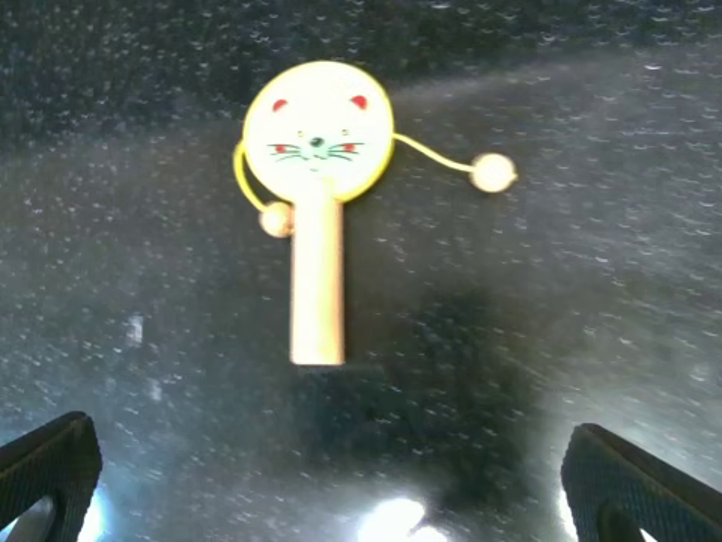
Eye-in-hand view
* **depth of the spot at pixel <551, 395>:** 15cm
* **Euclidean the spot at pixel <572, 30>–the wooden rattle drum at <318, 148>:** 9cm
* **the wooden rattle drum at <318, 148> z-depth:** 16cm
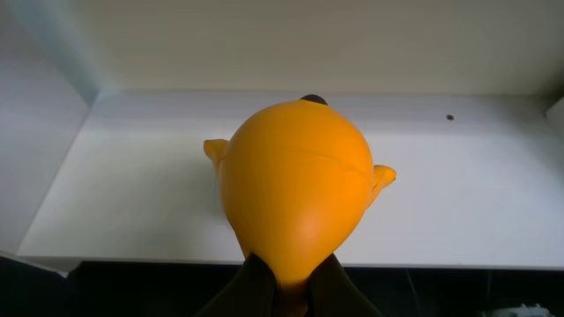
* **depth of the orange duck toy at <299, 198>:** 8cm
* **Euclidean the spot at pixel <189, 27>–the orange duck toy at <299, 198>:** 26cm
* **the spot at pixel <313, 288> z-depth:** 7cm
